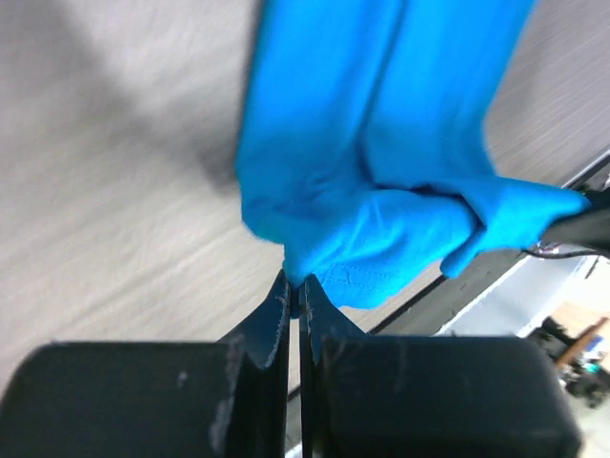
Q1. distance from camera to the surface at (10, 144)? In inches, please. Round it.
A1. 5 in.

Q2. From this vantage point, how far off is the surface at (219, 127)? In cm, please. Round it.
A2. 18 cm.

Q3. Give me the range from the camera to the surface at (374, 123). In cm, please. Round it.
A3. 24 cm.

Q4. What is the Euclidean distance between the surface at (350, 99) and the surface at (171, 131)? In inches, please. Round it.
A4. 4 in.

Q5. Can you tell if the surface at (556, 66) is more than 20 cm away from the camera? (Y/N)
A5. Y.

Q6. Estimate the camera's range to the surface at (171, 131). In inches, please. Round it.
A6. 7 in.

